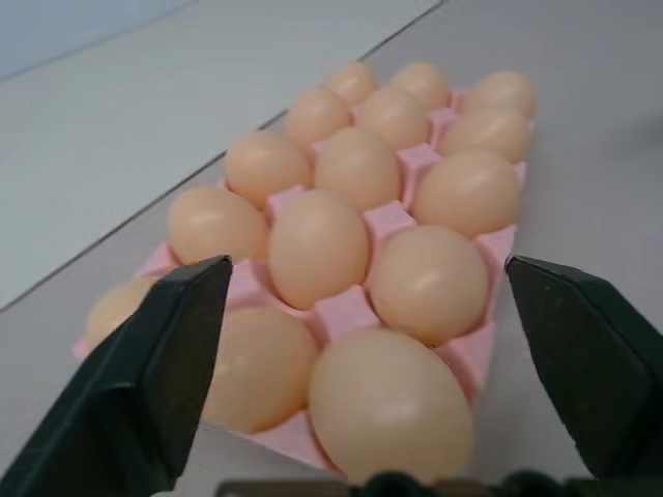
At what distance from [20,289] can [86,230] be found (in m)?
0.047

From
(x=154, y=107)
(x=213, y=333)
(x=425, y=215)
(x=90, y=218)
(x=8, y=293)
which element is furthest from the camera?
(x=154, y=107)

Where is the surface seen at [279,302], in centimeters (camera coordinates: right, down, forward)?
(-1.9, 1.9, 14.7)

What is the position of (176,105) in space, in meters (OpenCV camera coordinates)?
(-0.138, -0.130, 0.359)

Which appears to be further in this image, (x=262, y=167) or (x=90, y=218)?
(x=90, y=218)

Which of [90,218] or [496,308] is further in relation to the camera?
[90,218]

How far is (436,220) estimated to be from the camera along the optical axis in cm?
15.8

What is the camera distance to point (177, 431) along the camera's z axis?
2.66 inches

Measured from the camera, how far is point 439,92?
0.233 metres

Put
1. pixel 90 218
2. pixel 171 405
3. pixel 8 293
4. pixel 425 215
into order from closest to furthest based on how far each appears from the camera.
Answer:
1. pixel 171 405
2. pixel 425 215
3. pixel 8 293
4. pixel 90 218

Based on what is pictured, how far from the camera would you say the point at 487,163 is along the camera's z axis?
15.9cm

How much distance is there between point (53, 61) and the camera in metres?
0.512

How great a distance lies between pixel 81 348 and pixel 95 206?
145mm

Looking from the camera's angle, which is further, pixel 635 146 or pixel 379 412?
pixel 635 146

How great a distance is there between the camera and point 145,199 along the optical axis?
0.834 ft

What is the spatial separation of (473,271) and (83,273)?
0.194 metres

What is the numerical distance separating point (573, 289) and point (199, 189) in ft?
0.468

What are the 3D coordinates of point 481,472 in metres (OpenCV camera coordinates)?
(0.046, 0.069, 0.125)

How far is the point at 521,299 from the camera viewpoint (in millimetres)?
95

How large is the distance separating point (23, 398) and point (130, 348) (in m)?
0.145

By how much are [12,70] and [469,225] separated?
0.578m

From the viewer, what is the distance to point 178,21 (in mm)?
574

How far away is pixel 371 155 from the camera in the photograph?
17.4 centimetres
